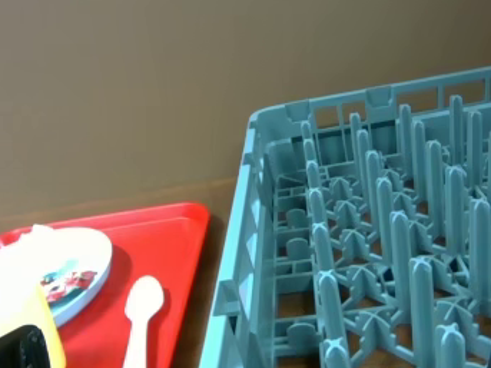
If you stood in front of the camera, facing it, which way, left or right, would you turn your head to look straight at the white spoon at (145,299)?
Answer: right
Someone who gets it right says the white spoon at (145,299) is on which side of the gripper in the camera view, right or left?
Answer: left
